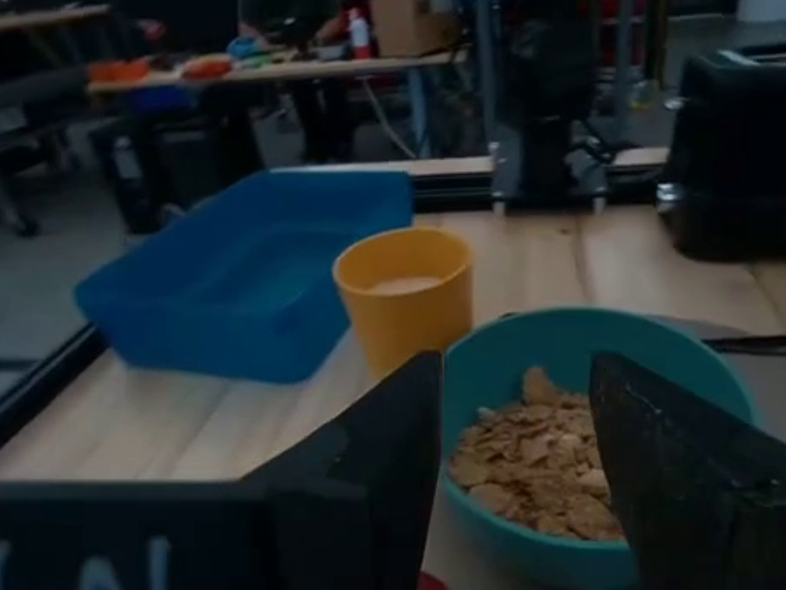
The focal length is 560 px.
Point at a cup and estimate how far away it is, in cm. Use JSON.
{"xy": [405, 269], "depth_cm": 35.0}
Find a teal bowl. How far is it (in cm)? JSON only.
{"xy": [550, 337], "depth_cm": 32.0}
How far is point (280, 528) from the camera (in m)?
0.037
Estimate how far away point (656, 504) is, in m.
0.079
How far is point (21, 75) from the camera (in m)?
3.338
